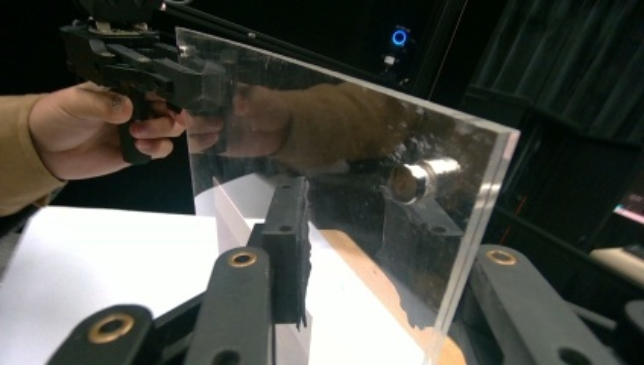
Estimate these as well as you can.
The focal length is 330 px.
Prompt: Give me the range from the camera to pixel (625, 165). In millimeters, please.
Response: Roughly 1380 mm

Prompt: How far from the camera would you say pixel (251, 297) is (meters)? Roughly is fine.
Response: Roughly 0.06 m

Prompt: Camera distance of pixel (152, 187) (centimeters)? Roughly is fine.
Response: Roughly 122 cm

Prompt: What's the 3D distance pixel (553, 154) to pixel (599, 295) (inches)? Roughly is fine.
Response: Roughly 28 in

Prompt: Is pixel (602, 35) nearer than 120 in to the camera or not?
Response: Yep

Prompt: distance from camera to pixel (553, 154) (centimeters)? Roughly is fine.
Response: Roughly 173 cm

